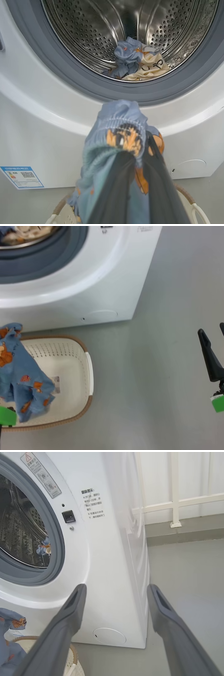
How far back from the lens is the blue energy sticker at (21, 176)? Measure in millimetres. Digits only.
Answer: 395
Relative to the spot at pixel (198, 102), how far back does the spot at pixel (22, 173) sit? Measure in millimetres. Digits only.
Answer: 108
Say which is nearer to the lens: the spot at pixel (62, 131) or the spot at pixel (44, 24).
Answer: spot at pixel (44, 24)
